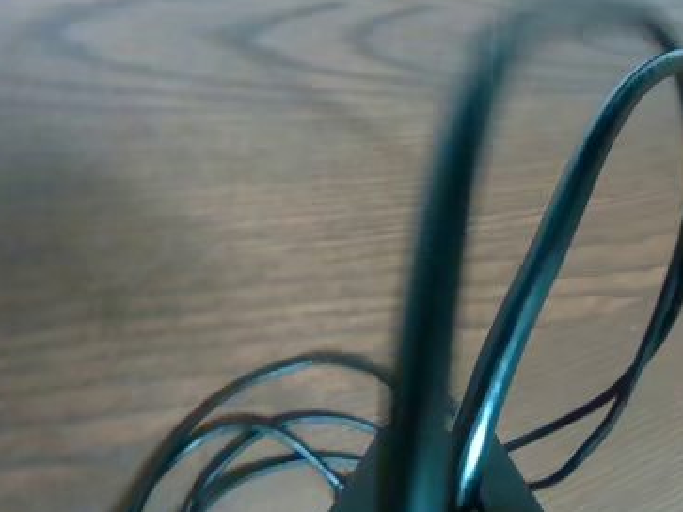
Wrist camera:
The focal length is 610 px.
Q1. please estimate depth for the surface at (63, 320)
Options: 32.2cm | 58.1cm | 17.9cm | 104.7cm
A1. 32.2cm

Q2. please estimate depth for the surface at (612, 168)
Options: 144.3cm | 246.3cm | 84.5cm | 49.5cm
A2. 49.5cm

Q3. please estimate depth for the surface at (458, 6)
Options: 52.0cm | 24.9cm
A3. 52.0cm

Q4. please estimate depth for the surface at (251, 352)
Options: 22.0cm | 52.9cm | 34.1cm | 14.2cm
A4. 34.1cm

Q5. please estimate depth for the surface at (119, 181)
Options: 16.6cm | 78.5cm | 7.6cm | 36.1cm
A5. 36.1cm

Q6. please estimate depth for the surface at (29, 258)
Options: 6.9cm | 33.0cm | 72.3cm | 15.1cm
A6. 33.0cm

